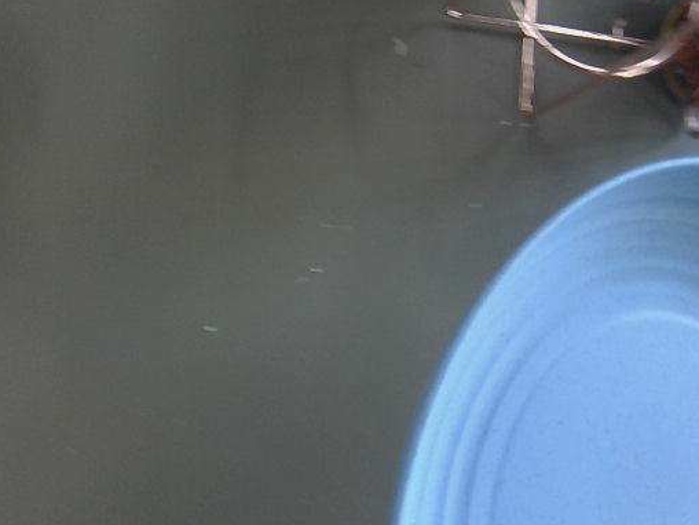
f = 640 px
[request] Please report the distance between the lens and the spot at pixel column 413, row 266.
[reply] Around 11.9 in
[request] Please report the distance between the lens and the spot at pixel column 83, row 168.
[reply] Around 10.4 in
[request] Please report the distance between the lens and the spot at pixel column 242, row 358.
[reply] Around 11.0 in
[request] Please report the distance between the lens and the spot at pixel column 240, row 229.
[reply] Around 11.1 in
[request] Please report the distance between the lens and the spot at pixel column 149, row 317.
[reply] Around 10.6 in
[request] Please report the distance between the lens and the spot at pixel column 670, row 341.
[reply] Around 8.6 in
